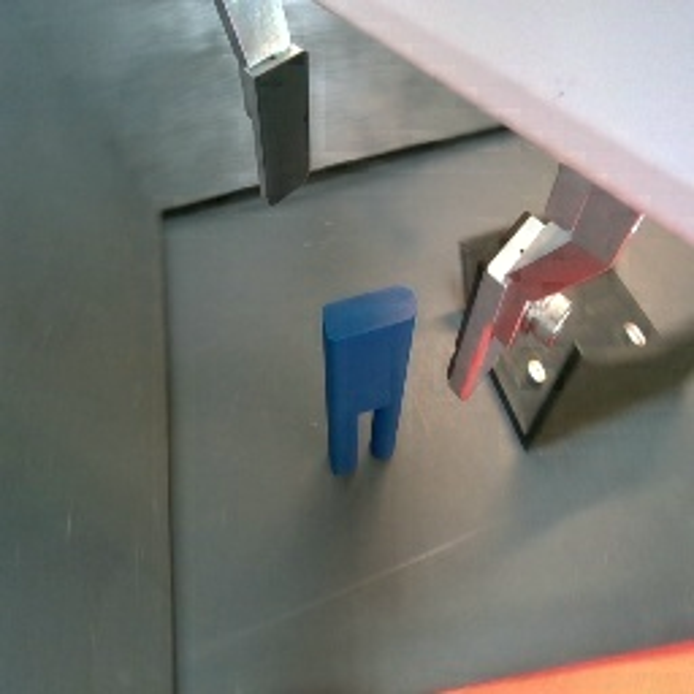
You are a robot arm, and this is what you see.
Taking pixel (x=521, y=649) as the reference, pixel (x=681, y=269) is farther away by 4.4 in.
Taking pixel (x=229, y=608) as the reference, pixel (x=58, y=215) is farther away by 1.7 in.
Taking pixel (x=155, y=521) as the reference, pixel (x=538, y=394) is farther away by 1.6 in.
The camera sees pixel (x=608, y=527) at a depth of 9.2 in.
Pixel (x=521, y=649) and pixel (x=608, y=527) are 3.0 in apart.
